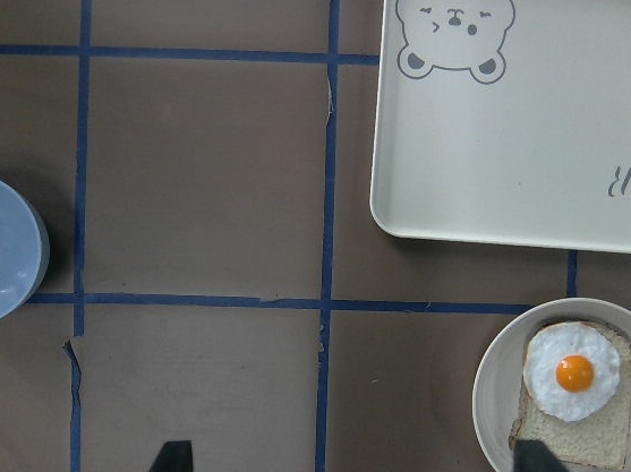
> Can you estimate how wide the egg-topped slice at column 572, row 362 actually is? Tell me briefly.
My estimate is 0.089 m.
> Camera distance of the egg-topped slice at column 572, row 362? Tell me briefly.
About 0.482 m from the camera.
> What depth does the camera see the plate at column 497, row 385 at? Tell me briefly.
Maybe 0.508 m.
